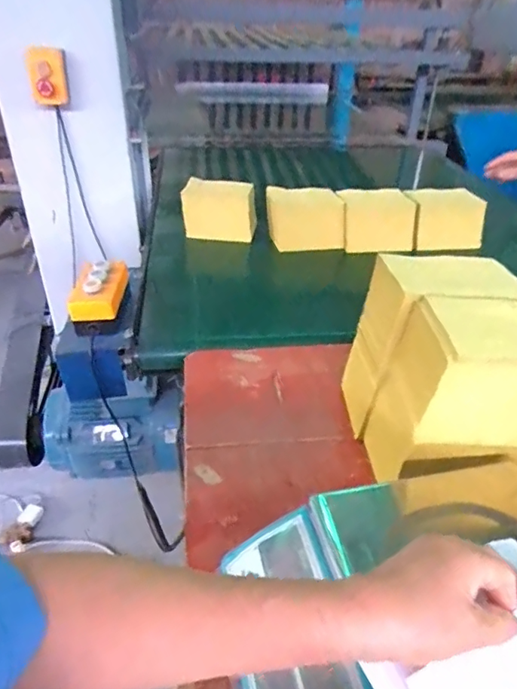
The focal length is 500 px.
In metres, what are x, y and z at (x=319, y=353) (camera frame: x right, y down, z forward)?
(0.104, 0.015, 0.857)

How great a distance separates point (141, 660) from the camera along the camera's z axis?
29.1cm

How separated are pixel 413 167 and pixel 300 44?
74.7cm

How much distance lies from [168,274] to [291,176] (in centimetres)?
134.6

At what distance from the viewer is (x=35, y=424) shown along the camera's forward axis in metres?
1.407

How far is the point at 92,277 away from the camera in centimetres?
83.4

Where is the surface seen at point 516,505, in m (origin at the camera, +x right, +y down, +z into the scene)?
(0.249, 0.155, 0.483)

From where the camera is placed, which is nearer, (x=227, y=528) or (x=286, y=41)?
(x=227, y=528)

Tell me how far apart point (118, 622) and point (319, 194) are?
102.4 centimetres

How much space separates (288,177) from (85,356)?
1808 mm

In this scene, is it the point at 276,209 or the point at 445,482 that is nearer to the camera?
the point at 445,482

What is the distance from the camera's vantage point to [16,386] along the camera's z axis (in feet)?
5.350

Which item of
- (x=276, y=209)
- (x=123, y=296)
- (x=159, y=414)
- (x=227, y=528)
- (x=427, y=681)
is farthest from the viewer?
(x=159, y=414)

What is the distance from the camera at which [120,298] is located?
32.87 inches

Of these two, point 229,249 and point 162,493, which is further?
point 162,493

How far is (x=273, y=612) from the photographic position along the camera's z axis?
0.962 ft

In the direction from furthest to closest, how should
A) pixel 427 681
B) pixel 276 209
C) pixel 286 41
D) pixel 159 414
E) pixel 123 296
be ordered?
1. pixel 286 41
2. pixel 159 414
3. pixel 276 209
4. pixel 123 296
5. pixel 427 681

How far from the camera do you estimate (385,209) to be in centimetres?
113.1

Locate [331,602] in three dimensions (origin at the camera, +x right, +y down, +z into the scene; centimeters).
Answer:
(4.3, 15.2, 29.4)

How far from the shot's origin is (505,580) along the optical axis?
32.6 centimetres

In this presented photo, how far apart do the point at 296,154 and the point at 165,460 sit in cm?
154.4

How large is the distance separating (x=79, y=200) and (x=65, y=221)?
0.133 metres

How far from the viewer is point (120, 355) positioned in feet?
2.813
